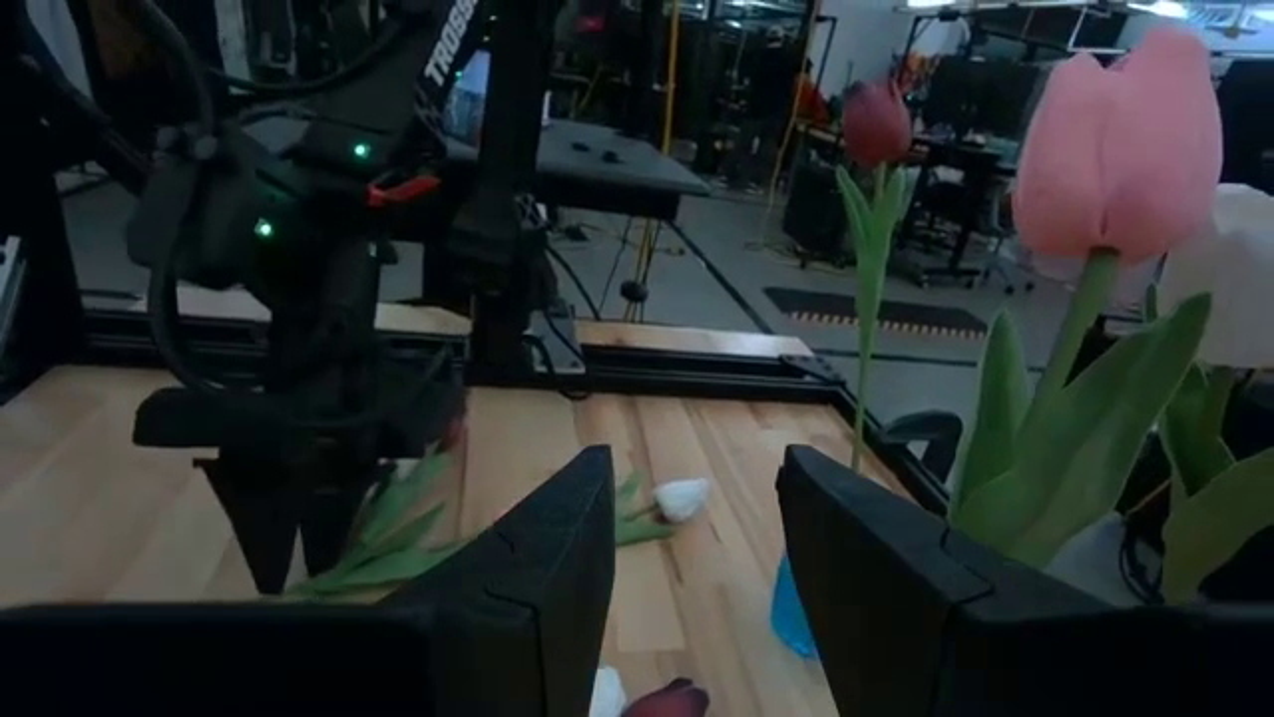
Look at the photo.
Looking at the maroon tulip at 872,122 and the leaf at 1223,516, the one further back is the maroon tulip.
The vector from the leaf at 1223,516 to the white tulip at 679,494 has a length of 32 centimeters.
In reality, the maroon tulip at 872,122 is 4 centimeters wide.
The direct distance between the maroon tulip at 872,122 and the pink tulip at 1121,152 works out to 25 centimeters.
